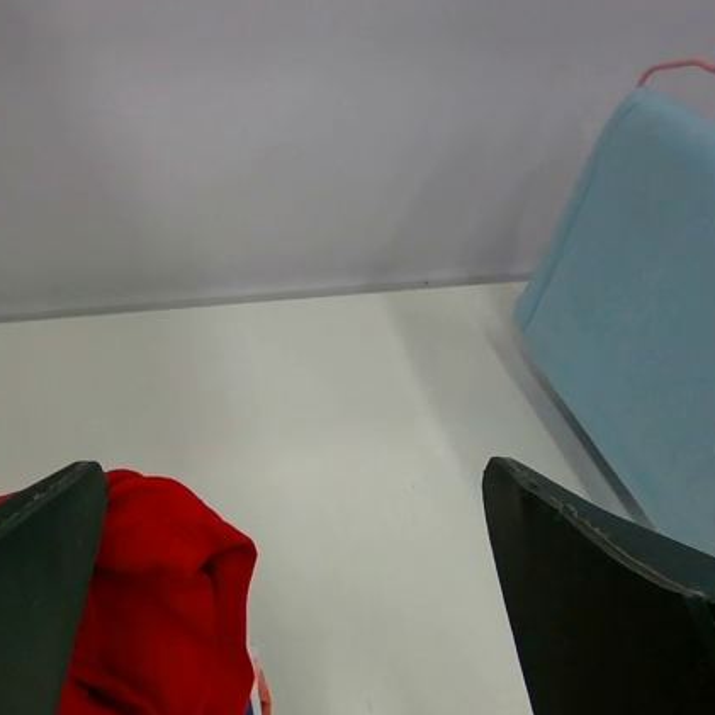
the red cloth seen at (160, 680) left-right relation to gripper - Left
